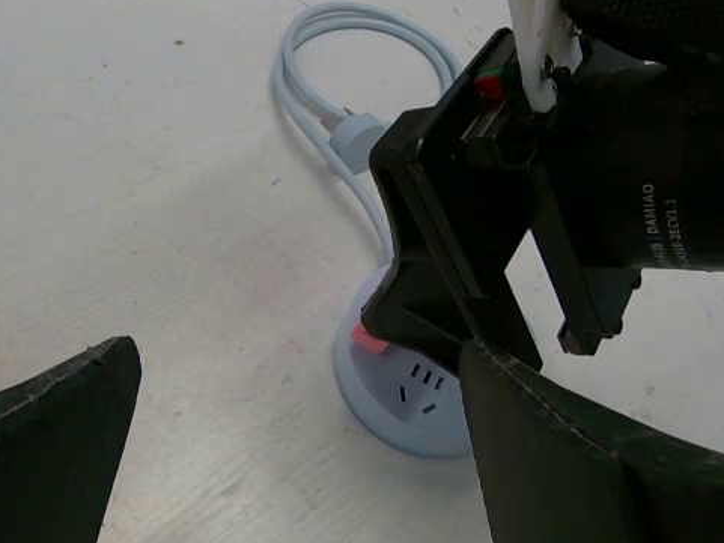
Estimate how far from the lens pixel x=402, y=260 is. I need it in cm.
18.2
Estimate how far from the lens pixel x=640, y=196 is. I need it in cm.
14.9
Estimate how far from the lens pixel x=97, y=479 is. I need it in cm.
11.9
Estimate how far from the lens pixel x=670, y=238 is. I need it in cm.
15.1
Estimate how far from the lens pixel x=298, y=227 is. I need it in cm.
35.0
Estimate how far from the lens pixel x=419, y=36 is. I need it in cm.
46.9
